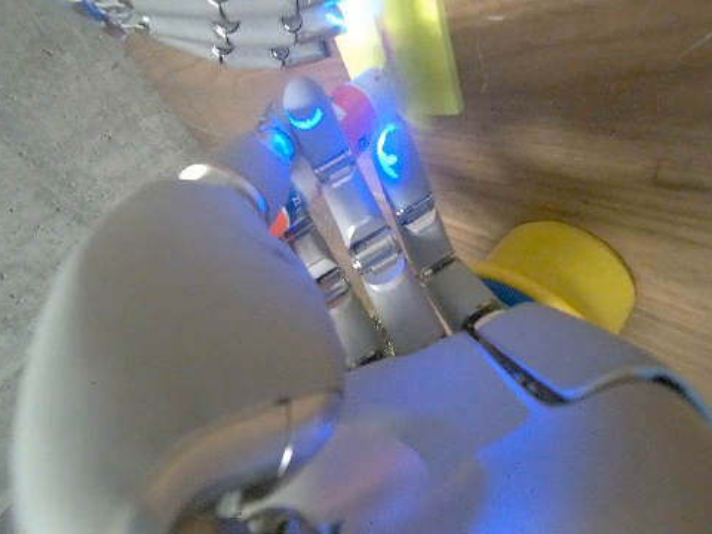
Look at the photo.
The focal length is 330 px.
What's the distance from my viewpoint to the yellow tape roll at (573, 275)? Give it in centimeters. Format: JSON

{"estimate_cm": 14.2}

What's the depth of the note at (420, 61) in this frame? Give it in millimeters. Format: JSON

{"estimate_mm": 154}

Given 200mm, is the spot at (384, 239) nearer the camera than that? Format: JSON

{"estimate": true}

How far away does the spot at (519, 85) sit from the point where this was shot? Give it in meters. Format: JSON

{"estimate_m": 0.131}

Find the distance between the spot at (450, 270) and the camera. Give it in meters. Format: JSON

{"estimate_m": 0.125}

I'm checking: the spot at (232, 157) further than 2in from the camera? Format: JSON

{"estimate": true}

